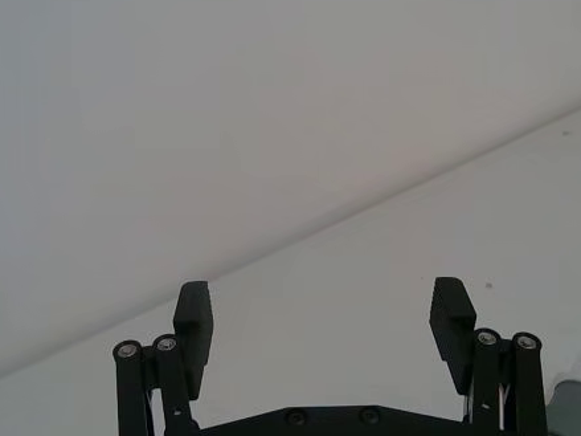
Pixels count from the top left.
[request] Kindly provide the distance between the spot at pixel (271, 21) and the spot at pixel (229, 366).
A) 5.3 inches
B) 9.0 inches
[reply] B) 9.0 inches
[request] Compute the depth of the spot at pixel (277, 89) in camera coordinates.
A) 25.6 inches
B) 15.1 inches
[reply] B) 15.1 inches
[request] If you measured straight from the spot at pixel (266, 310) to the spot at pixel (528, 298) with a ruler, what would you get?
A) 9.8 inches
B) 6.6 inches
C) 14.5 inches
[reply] B) 6.6 inches
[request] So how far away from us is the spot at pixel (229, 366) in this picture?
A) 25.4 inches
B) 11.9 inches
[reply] B) 11.9 inches
